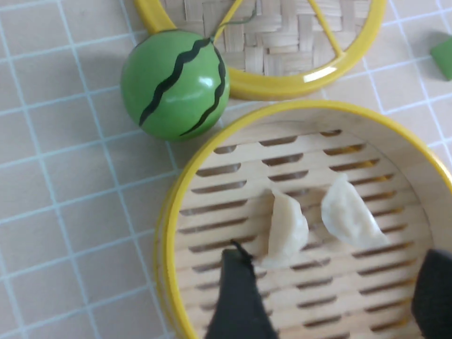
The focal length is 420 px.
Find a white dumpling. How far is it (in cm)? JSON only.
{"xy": [350, 222], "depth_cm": 29.4}
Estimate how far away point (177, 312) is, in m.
0.249
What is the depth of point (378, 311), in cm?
30.5
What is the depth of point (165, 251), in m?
0.252
